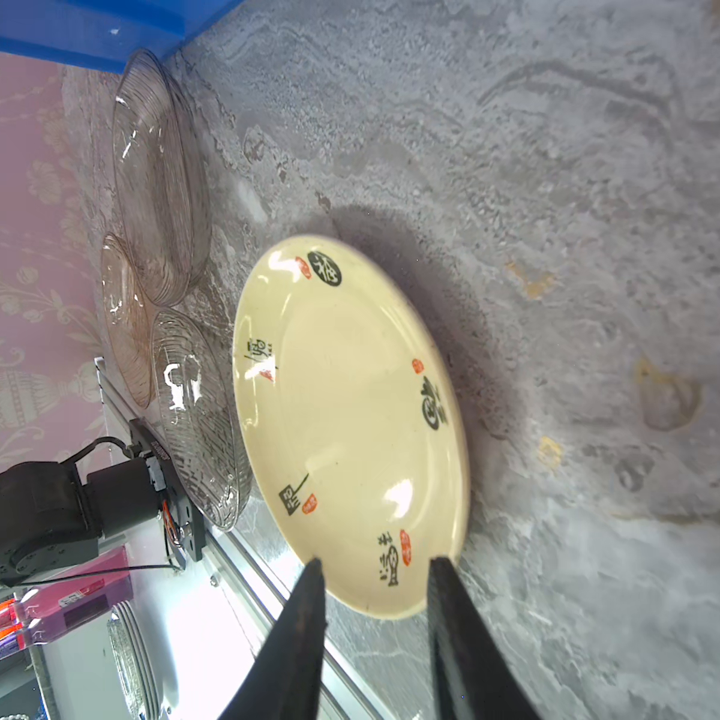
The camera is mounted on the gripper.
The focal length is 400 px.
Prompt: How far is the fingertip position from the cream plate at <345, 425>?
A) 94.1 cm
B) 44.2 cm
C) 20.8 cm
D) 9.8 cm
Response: D

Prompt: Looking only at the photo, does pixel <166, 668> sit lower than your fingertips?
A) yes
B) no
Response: A

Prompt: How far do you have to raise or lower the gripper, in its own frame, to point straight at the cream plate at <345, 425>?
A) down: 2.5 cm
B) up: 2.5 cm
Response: A

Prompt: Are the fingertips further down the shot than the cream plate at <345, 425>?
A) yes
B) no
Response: A

